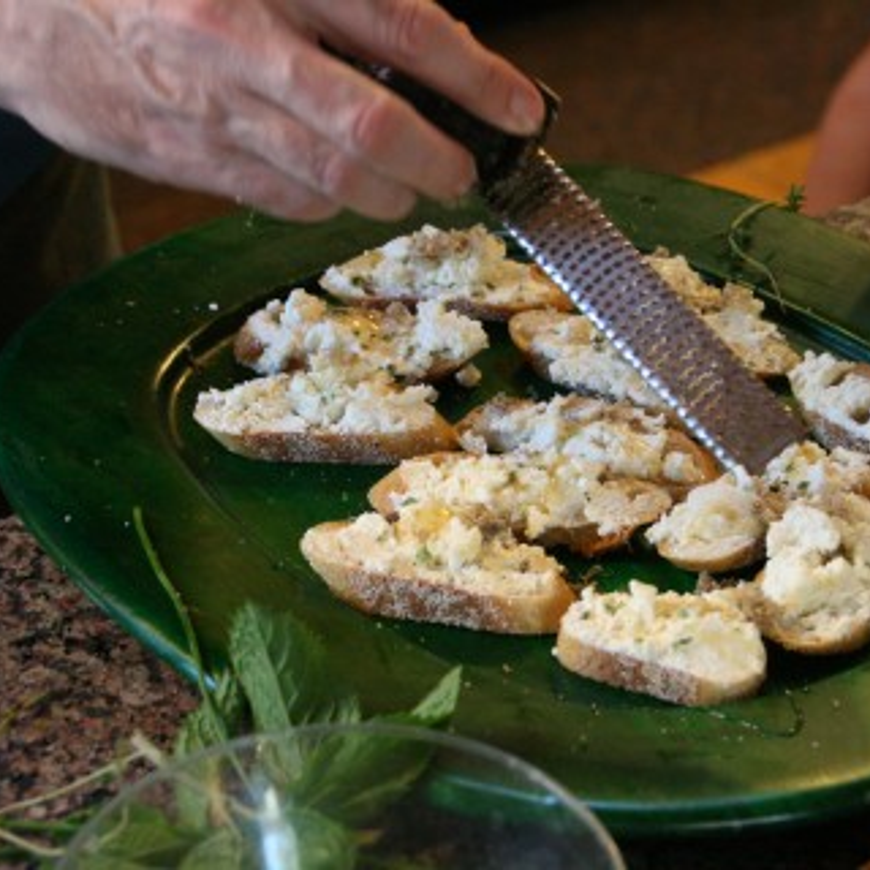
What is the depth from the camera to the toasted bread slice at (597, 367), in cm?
87.7
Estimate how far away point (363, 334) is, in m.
0.873
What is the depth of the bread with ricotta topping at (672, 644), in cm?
68.8
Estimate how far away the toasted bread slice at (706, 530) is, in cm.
76.2
